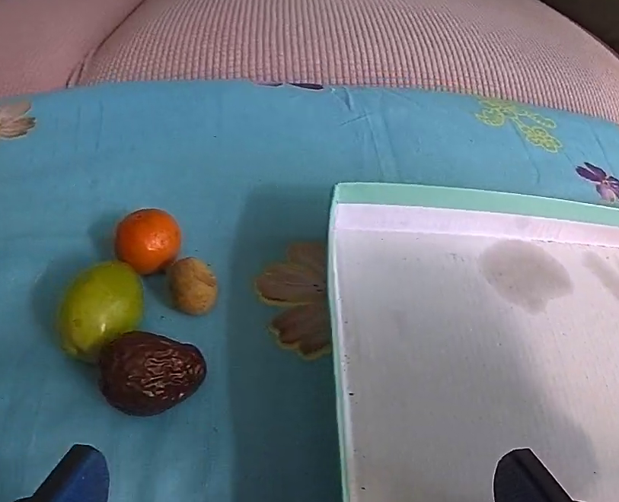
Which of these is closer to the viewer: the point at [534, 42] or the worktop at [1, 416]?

The worktop at [1, 416].

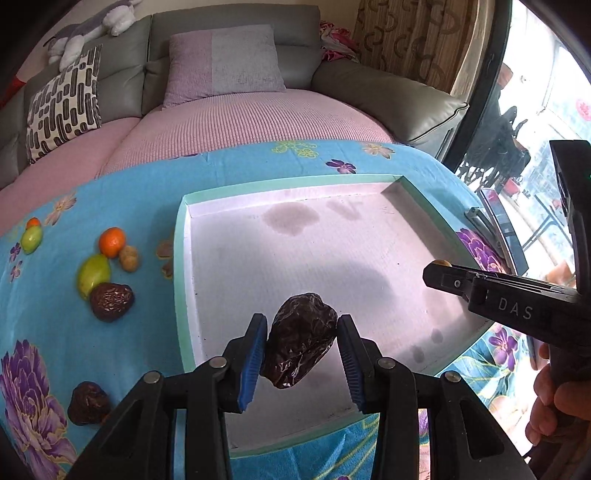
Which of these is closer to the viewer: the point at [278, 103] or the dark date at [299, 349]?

The dark date at [299, 349].

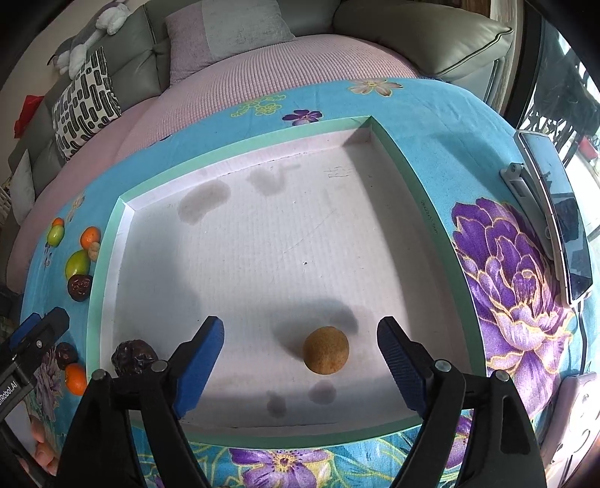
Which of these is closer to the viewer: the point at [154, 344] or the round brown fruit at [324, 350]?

The round brown fruit at [324, 350].

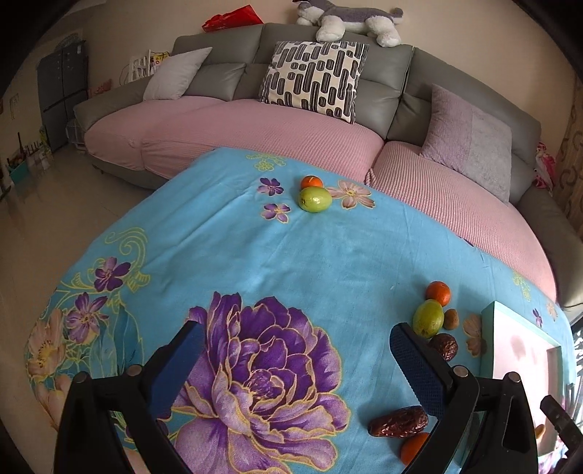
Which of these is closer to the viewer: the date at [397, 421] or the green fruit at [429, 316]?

The date.

